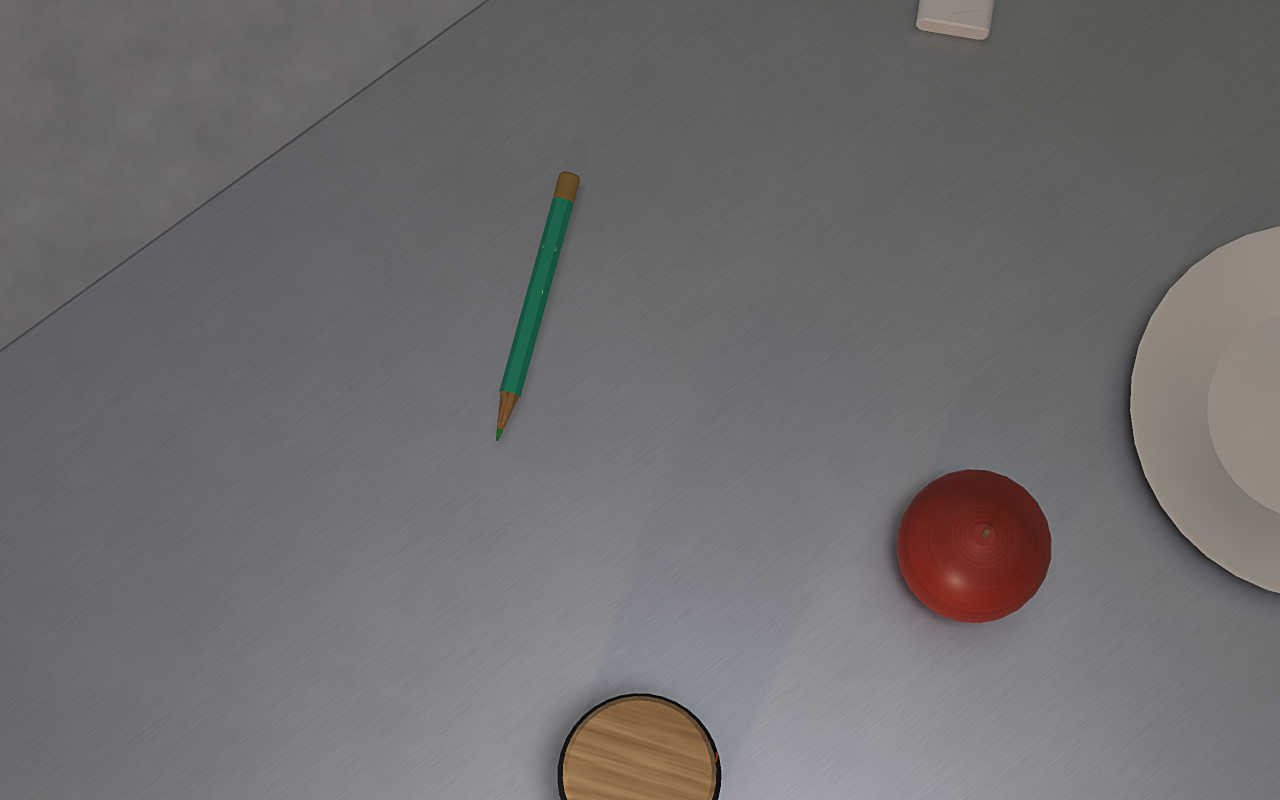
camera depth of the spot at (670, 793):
1041 millimeters
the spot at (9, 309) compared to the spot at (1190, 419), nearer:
the spot at (1190, 419)
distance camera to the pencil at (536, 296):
1188 millimeters
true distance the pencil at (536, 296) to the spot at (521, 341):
24 millimeters
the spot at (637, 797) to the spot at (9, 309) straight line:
1007 millimeters
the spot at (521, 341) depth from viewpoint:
1184 millimeters
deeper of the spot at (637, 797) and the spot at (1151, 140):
the spot at (1151, 140)
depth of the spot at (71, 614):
1166 millimeters
